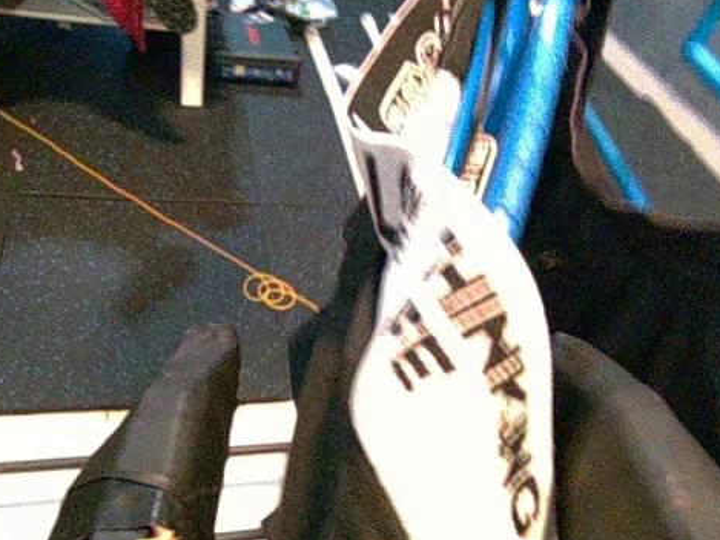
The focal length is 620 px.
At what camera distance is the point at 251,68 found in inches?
55.43

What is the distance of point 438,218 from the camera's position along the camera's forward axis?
8.0 cm

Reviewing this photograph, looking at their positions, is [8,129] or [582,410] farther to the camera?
[8,129]

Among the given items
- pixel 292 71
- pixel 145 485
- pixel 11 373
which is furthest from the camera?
pixel 292 71

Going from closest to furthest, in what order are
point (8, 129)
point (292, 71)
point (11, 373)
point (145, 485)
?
point (145, 485), point (11, 373), point (8, 129), point (292, 71)

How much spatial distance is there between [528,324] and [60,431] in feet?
2.887

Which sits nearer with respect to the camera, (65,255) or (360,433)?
(360,433)

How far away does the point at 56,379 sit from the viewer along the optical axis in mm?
853

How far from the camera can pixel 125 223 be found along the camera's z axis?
106.7 centimetres

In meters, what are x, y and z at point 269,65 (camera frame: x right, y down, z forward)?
(-0.209, -0.469, 1.414)

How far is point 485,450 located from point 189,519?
36 mm

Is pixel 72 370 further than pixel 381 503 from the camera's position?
Yes

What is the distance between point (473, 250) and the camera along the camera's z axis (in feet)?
0.250

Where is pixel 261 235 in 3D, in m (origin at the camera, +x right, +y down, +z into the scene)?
(-0.181, -0.063, 1.131)

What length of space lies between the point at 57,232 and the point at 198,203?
253 mm

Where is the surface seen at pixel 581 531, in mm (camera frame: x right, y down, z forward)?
(28, 33, 79)

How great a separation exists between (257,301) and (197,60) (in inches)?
22.37

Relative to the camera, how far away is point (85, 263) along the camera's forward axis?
3.254ft

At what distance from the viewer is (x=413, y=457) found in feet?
0.248

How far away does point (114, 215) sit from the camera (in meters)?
1.074

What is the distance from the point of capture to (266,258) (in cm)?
109.8

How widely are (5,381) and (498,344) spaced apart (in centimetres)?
92.6
